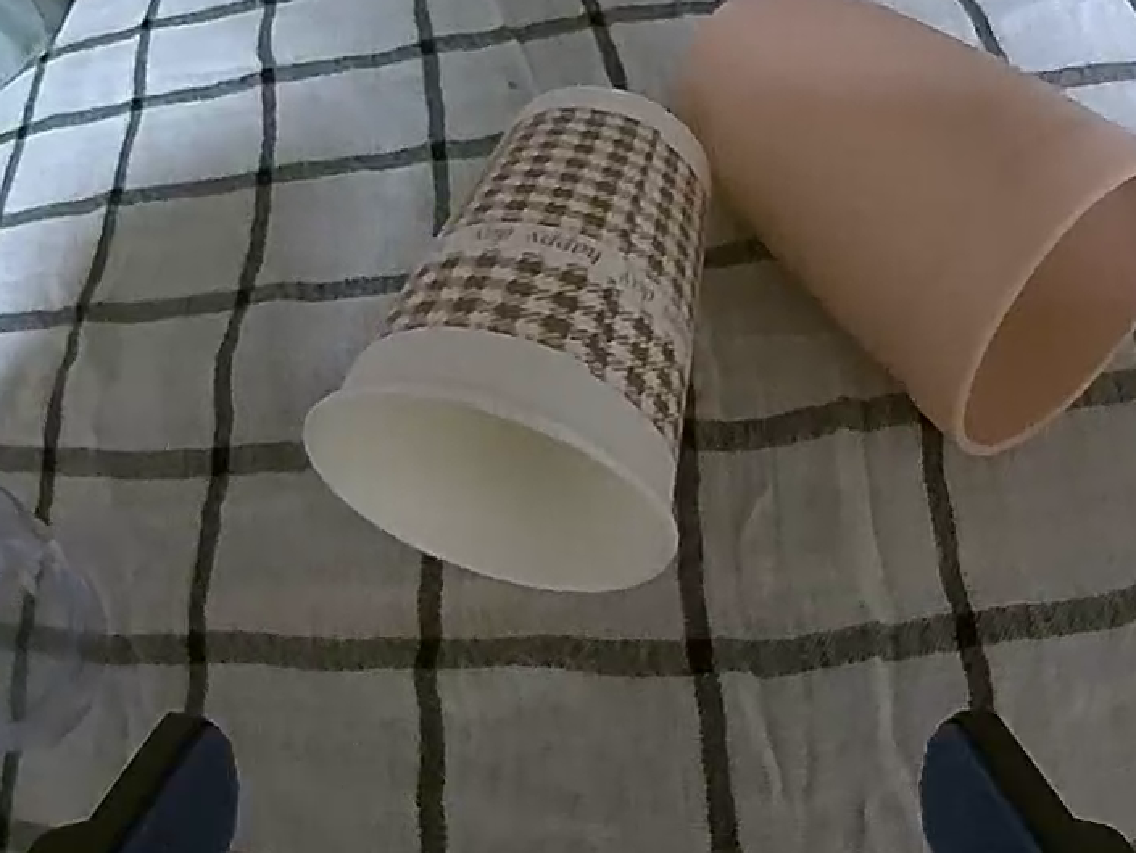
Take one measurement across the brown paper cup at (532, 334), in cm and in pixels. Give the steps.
Real size ≈ 5.8 cm
Opposite edges: (387, 321), (692, 349)
Size in the image = √((692 − 387)² + (349 − 321)²) = 306 px
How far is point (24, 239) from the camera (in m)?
0.312
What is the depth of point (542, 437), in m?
0.165
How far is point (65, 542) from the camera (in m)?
0.246
